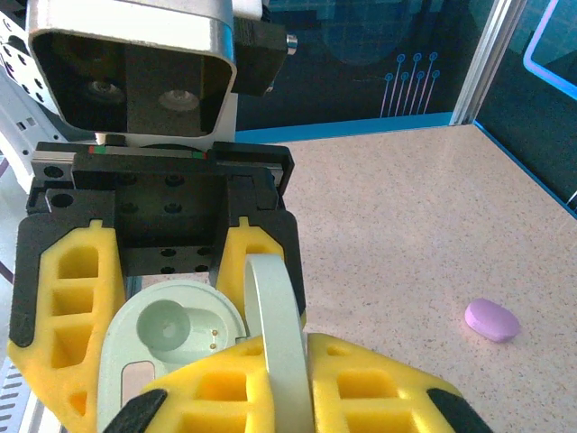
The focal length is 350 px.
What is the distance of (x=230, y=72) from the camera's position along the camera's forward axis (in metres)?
0.083

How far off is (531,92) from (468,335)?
0.524 meters

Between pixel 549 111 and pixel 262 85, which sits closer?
pixel 262 85

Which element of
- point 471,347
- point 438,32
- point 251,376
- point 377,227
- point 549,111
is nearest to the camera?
point 251,376

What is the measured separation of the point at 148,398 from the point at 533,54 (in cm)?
85.4

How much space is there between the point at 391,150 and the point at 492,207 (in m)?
0.220

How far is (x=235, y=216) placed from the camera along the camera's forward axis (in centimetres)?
12.5

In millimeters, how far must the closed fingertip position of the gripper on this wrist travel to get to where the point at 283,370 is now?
24

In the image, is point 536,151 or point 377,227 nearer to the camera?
point 377,227

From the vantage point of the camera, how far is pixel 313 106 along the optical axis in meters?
0.777

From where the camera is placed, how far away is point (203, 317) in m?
0.107

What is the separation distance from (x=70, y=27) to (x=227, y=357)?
72 millimetres

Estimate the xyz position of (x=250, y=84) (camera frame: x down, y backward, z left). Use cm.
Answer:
(-4.1, -10.5, 1.2)

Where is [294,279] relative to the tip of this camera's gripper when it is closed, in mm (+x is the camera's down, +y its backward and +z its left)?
(-14, -30, 0)

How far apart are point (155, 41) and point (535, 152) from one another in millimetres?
805

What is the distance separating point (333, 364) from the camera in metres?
0.072

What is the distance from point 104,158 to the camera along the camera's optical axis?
4.72 inches

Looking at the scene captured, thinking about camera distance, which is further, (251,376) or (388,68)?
(388,68)

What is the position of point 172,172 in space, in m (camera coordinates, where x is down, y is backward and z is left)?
(-0.017, -0.125, 0.041)

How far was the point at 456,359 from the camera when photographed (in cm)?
41.9

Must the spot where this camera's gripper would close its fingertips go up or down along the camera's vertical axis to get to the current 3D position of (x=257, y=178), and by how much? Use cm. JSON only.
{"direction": "up", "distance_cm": 5.1}

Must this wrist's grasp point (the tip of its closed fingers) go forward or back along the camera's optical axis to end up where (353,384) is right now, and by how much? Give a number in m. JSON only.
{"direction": "back", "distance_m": 0.023}

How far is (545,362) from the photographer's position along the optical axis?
1.372 ft

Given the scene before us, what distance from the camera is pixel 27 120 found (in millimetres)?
362

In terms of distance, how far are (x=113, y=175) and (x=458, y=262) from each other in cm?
51.3

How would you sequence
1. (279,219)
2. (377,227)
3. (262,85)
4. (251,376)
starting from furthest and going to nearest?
(377,227)
(279,219)
(262,85)
(251,376)

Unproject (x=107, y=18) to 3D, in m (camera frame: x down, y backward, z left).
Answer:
(-0.039, -0.068, 0.035)
